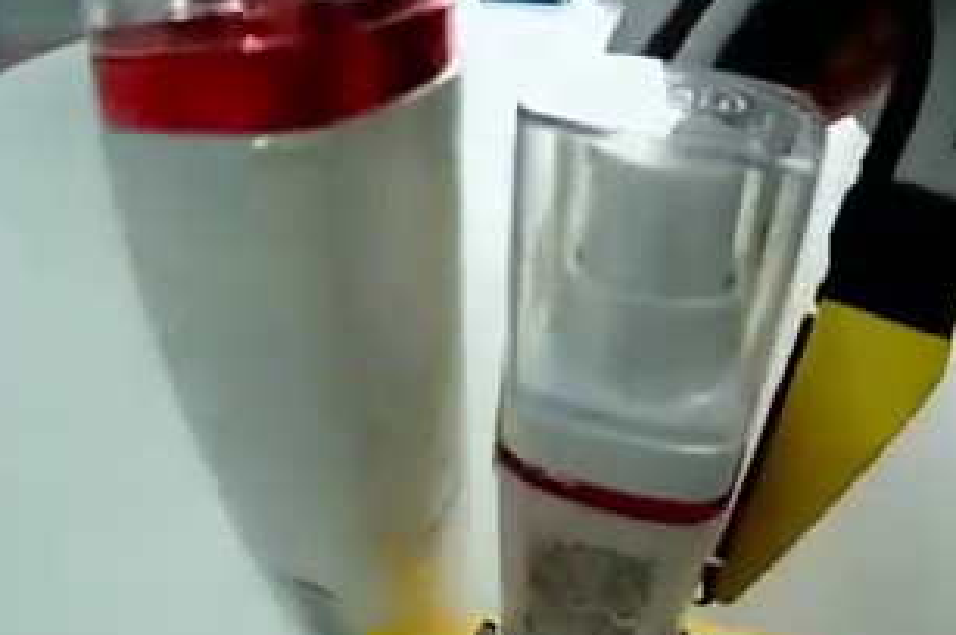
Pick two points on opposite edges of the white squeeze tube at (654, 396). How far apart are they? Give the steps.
True size ≈ 2.5 cm
Edge pixels: (510, 362), (752, 419)
Apparent size = √((752 - 510)² + (419 - 362)²) = 249 px
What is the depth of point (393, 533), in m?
0.09
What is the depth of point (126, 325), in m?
0.21
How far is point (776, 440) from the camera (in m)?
0.09
